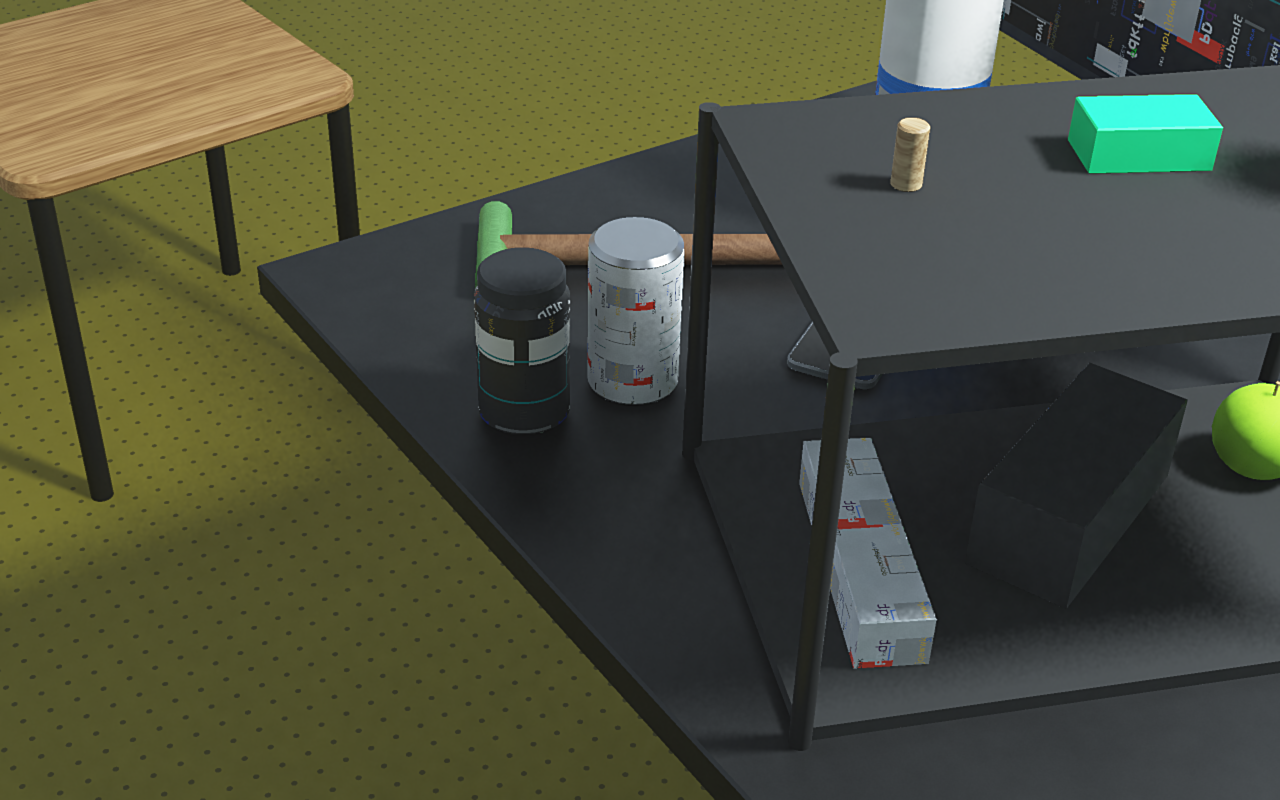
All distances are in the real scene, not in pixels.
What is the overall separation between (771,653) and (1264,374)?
474 millimetres

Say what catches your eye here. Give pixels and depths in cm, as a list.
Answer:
- box [873,565]: 101.6 cm
- cylinder [910,154]: 92.6 cm

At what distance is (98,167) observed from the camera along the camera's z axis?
189.6cm

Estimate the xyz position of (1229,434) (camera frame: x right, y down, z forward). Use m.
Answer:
(0.391, 0.023, 1.128)

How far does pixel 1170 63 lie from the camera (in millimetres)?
1284

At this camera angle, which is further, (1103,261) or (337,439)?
(337,439)

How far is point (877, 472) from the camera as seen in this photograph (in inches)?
42.82

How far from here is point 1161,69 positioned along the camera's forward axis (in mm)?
1294

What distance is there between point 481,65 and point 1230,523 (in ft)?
7.478

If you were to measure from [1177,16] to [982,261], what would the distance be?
49.0 cm

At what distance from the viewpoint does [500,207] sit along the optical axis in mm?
1392

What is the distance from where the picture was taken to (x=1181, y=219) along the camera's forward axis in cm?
92.4

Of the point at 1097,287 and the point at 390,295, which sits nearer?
the point at 1097,287

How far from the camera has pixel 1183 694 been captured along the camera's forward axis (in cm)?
100.2

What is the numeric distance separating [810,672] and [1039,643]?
17.5 cm

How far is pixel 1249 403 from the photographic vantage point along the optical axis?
1.124 metres

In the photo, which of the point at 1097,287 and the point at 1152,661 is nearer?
the point at 1097,287

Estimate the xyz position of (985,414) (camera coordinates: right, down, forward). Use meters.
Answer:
(0.244, 0.010, 1.204)
